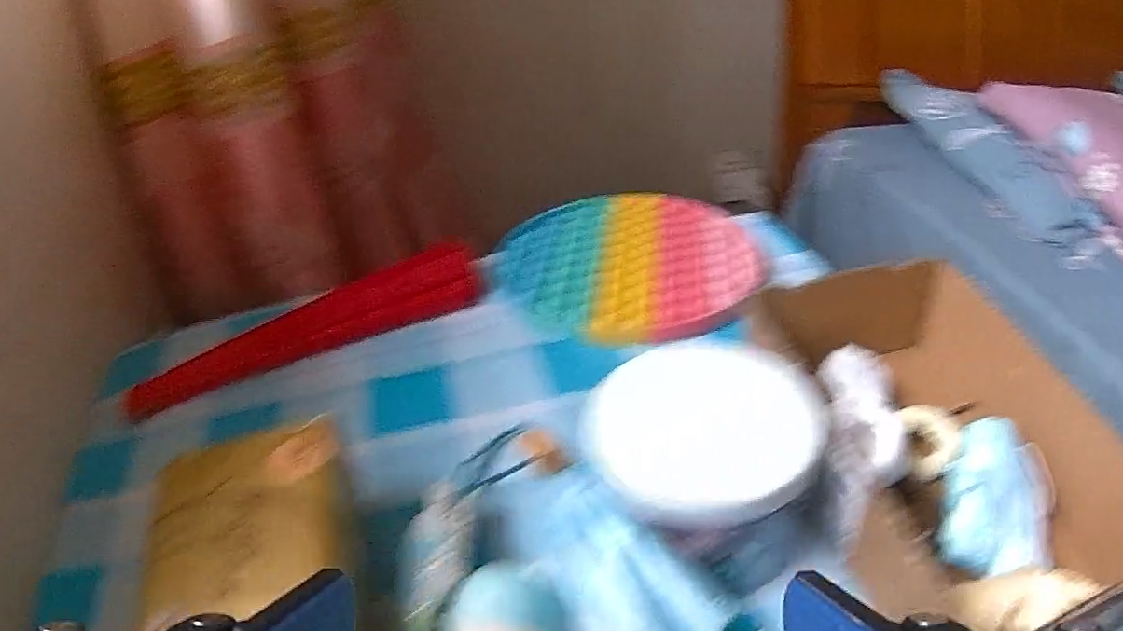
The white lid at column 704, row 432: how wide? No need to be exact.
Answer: 10 cm
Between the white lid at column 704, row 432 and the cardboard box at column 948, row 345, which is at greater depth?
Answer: the cardboard box
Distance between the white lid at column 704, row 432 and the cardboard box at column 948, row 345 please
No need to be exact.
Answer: 21 cm
